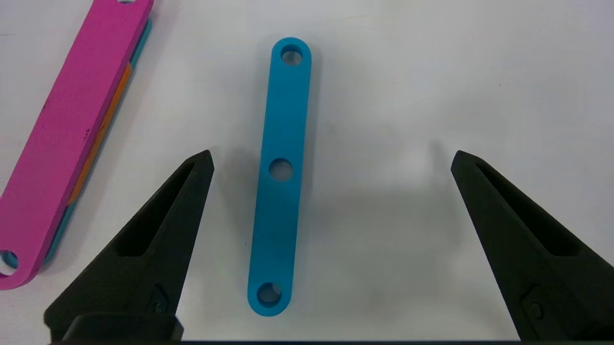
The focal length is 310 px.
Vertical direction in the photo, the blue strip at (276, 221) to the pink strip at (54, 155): up.
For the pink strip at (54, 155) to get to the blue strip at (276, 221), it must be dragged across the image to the right.
